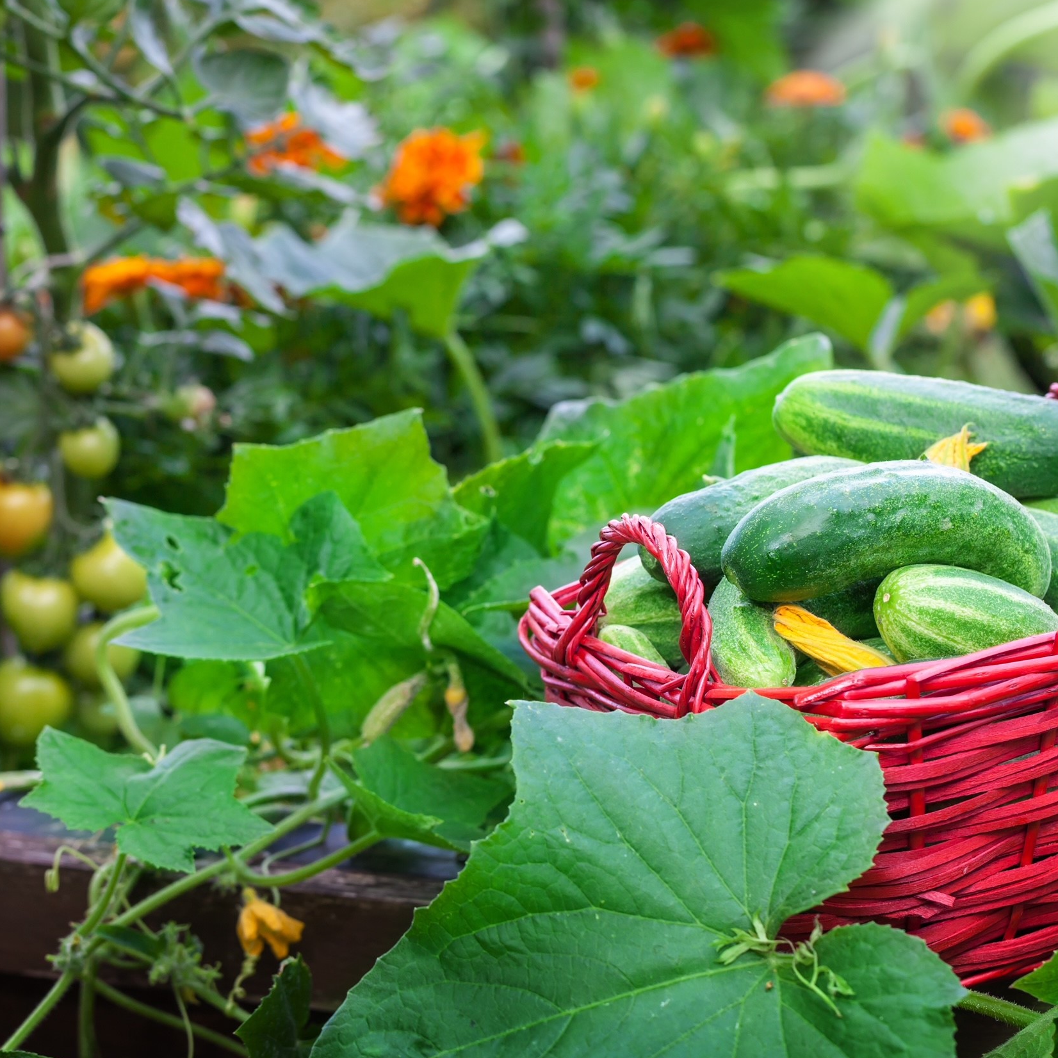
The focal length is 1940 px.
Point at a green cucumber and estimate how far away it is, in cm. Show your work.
Pixel: (881, 531)
Edge pixels: (723, 549), (1032, 520)
Span in the image = sqrt((1032 - 723)**2 + (549 - 520)**2) = 310 px
True span ~ 10.0 cm
Distance from the camera = focal length * true span / span in the image = 1940 * 10.0 / 310 = 62.6 cm
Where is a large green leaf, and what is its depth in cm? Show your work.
Pixel: (671, 436)
Edge pixels: (556, 497), (832, 353)
Span in the image = sqrt((832 - 556)**2 + (497 - 353)**2) = 311 px
True span ~ 14.0 cm
Distance from the camera = focal length * true span / span in the image = 1940 * 14.0 / 311 = 87.3 cm
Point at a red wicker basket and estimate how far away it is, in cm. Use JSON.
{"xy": [984, 734], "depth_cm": 58.8}
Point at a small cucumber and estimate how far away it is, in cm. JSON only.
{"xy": [941, 413], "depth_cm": 69.1}
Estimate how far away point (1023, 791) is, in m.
0.604
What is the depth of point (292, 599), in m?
0.739
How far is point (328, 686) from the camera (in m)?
0.797
